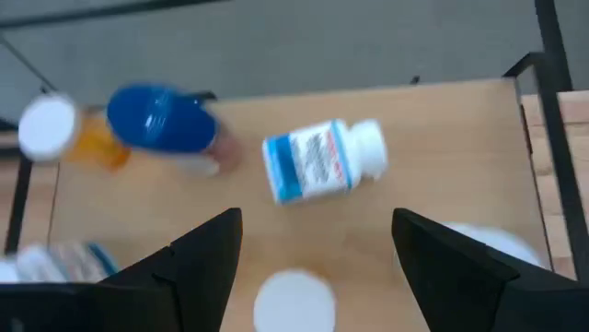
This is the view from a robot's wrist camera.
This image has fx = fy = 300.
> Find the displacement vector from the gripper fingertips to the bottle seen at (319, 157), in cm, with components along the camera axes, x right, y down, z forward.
(0.9, -2.6, 9.7)
